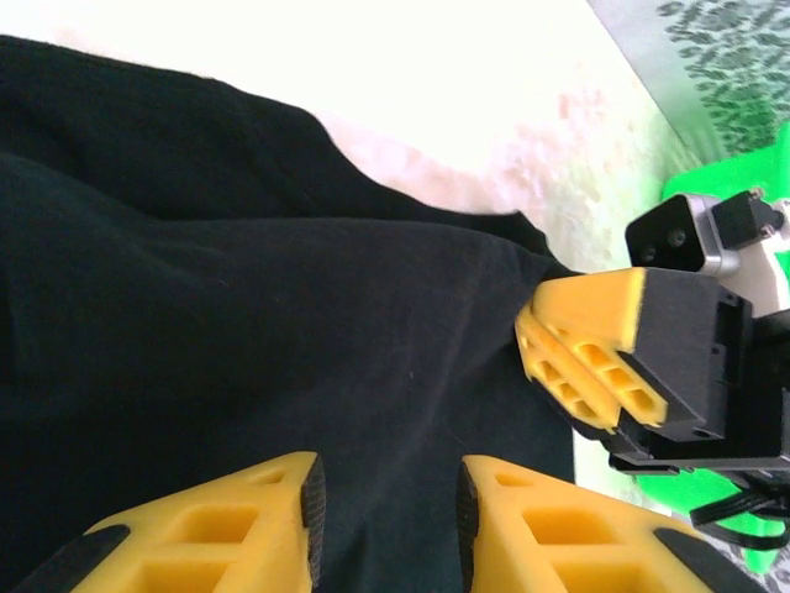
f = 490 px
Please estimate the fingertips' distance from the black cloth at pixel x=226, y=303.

0.071 meters.

